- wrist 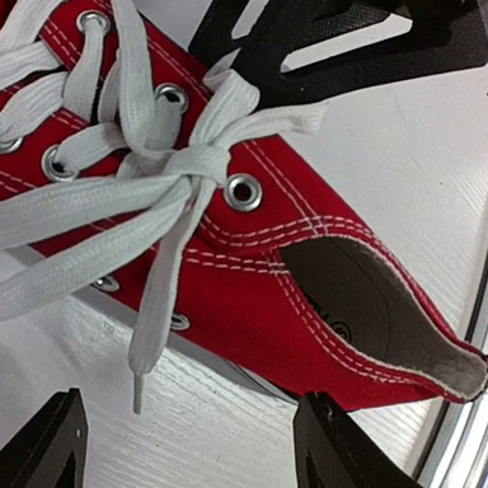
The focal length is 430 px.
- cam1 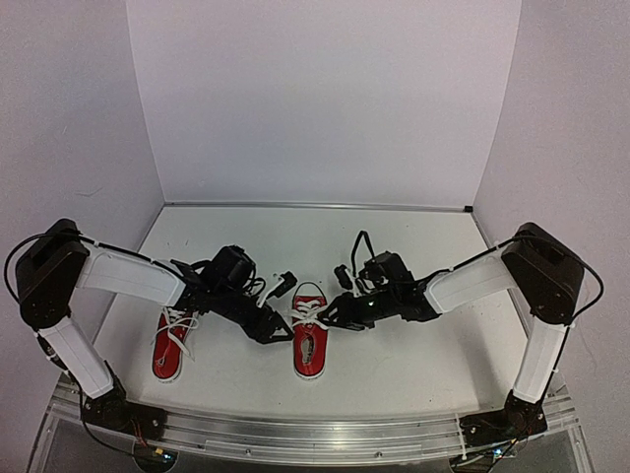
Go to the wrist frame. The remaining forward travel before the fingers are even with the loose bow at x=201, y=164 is 26 mm.
